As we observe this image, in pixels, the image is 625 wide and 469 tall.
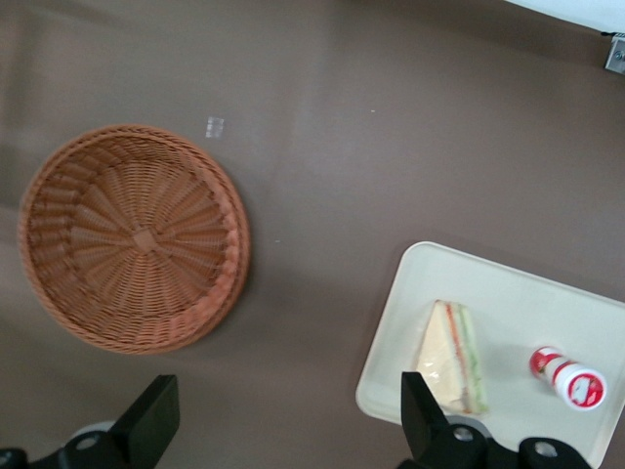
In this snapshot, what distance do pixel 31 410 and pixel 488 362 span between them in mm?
677

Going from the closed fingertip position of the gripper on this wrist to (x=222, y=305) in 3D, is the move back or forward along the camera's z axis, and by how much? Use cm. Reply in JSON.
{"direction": "forward", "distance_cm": 32.2}

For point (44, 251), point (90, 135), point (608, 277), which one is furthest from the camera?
point (608, 277)

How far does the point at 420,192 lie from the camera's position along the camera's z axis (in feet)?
1.744

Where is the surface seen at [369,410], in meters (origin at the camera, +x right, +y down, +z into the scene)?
(0.079, 0.250, 0.553)

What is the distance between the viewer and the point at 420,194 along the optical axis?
0.532 metres

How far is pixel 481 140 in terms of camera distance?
1.726ft

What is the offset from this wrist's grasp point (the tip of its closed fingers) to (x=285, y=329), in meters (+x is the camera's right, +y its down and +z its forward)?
(-0.031, 0.077, 0.383)

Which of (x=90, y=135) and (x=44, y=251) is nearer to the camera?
(x=90, y=135)

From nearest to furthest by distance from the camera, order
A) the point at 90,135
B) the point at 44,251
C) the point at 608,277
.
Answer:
1. the point at 90,135
2. the point at 44,251
3. the point at 608,277

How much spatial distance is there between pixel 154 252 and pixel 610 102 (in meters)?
0.667

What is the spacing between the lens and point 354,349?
1.803 ft

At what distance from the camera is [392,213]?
0.534 meters

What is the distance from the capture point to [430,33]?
0.515m

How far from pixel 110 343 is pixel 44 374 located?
15.6 cm

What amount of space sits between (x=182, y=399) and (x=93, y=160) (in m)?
0.357

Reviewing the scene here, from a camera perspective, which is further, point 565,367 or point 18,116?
point 18,116

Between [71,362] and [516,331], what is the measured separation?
0.650 m

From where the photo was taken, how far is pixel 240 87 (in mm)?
520

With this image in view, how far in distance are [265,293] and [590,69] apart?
0.548m

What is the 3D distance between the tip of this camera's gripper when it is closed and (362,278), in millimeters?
386

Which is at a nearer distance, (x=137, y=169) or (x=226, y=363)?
(x=137, y=169)

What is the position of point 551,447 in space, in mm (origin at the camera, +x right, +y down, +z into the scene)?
(58, 51, 92)

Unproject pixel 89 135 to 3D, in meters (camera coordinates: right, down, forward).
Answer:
(-0.282, -0.131, 0.470)

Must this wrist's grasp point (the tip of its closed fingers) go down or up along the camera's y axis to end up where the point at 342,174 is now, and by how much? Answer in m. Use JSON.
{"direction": "up", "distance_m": 0.144}

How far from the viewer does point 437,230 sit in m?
0.536

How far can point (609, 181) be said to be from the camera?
0.531 m
